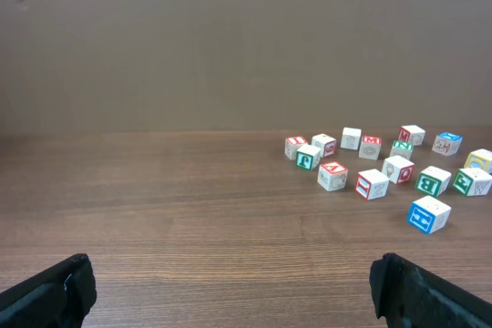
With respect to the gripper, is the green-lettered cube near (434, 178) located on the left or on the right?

right

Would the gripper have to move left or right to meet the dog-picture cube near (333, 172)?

right

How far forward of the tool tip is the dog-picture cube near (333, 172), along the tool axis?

around 30.1 centimeters

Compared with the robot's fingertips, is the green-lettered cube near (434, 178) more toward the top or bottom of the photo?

top

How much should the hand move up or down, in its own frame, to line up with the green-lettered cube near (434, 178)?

down by 12.0 centimeters

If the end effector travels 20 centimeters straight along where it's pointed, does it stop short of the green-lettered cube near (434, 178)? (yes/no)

yes

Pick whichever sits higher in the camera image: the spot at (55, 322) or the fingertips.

the fingertips

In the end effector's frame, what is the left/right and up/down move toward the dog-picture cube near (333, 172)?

right by 13.5 centimeters, down by 12.1 centimeters

